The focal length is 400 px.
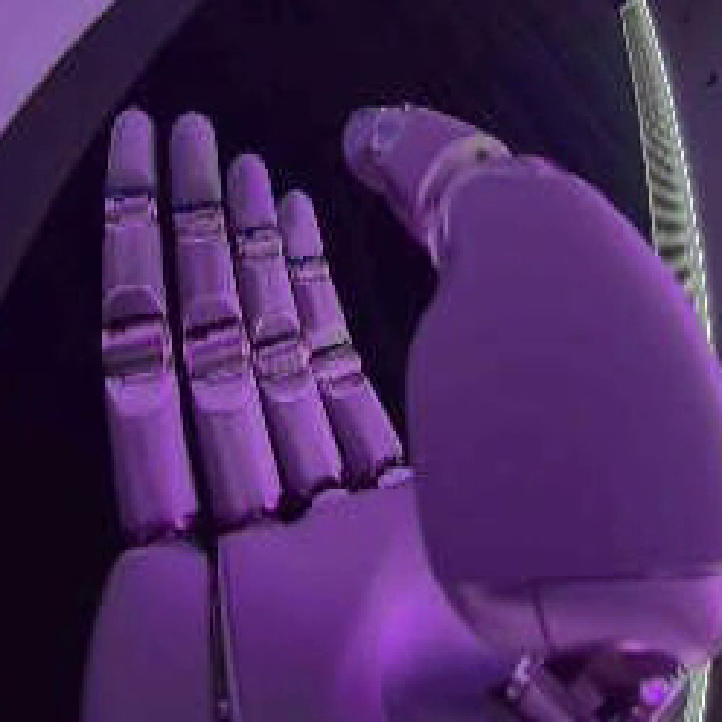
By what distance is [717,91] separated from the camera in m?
1.302

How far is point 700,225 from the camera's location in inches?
54.76

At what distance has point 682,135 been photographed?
1.532 m

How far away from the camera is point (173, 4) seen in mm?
256
